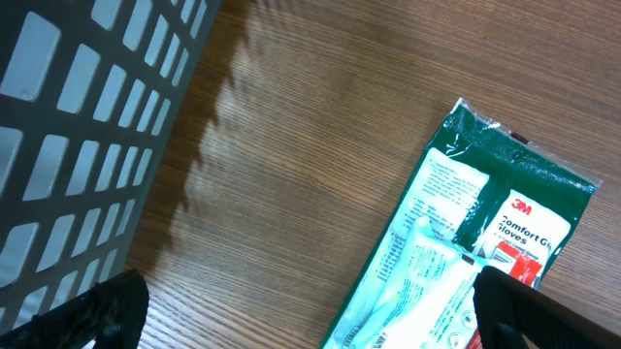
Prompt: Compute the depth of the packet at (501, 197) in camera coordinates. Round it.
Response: Close to 25 centimeters.

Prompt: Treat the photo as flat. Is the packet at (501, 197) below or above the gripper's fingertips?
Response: The packet at (501, 197) appears above the gripper's fingertips in the photo.

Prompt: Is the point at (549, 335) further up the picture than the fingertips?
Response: No.

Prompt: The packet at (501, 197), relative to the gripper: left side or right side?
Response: right

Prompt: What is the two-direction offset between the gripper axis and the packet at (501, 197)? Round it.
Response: Shift 15 centimeters to the right and 5 centimeters down.

